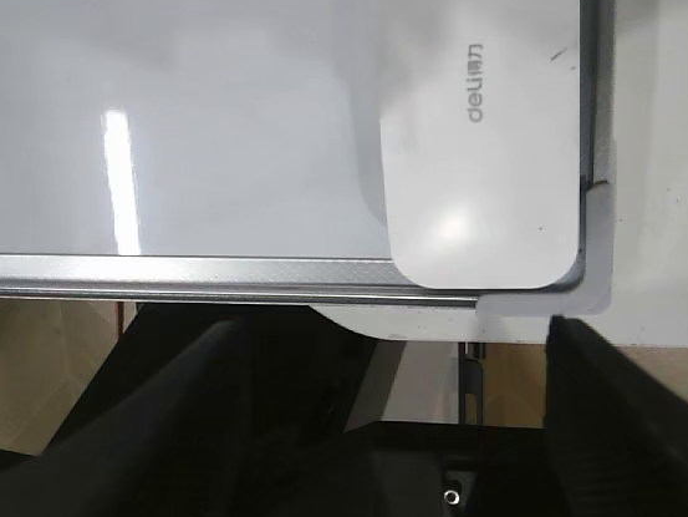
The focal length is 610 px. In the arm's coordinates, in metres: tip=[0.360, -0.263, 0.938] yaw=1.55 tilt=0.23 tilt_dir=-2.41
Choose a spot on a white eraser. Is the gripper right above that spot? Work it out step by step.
White eraser: pixel (485, 130)
Spot straight below the gripper: (429, 247)
Gap right in the picture ≈ 0.017 m
Gap up in the picture ≈ 0.037 m
Picture right, in the arm's axes = (cos(yaw), sin(yaw)) = (cos(1.55), sin(1.55)) = (0.021, 1.000)
Picture up, in the arm's axes = (-sin(yaw), cos(yaw)) = (-1.000, 0.021)
Move = gap right × picture right + gap up × picture up = 0.017 × (0.021, 1.000) + 0.037 × (-1.000, 0.021) = (-0.037, 0.018) m
Goal = tip + move = (0.360, -0.263) + (-0.037, 0.018) = (0.323, -0.245) m
Length of the move = √((-0.037)² + 0.018²) = 0.041 m
Lined up (within 0.02 m)? 0.041 ≥ 0.02, so no
